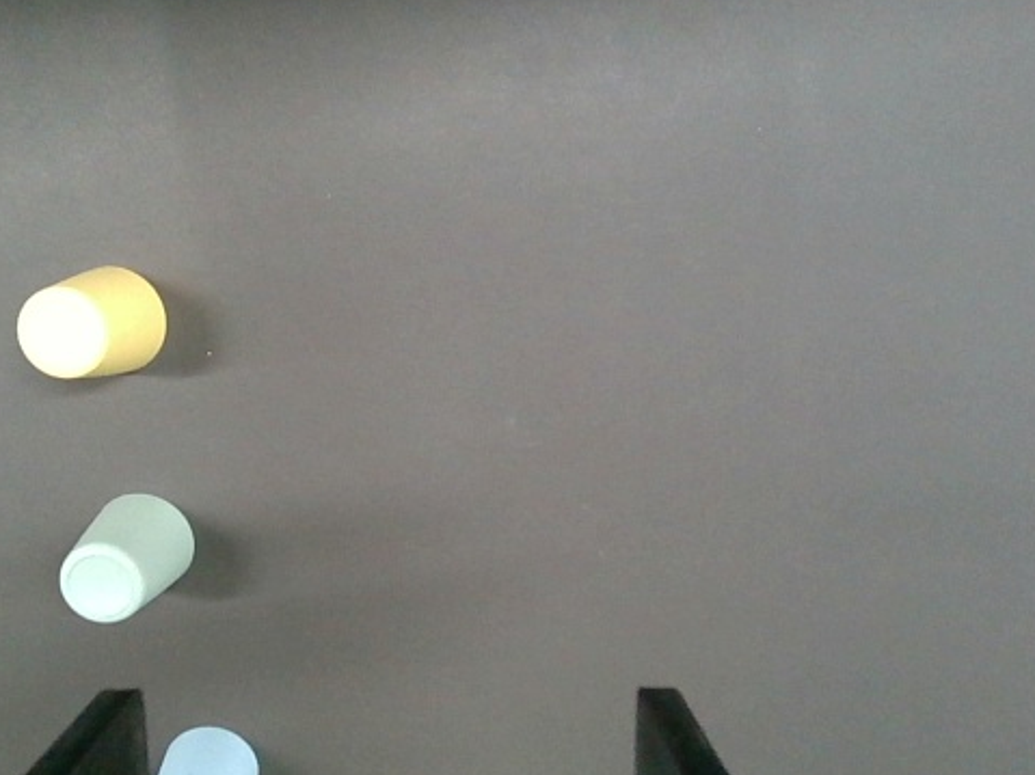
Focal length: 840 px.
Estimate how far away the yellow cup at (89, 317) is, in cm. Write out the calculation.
Actual size ~ 6.5 cm
Opposite edges: (79, 275), (103, 373)
Apparent size = sqrt((103 - 79)**2 + (373 - 275)**2) = 101 px
Distance from the camera = focal length * actual size / apparent size = 840 * 6.5 / 101 = 54.1 cm
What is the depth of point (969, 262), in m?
0.585
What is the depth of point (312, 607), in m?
0.642
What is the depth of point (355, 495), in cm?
62.3
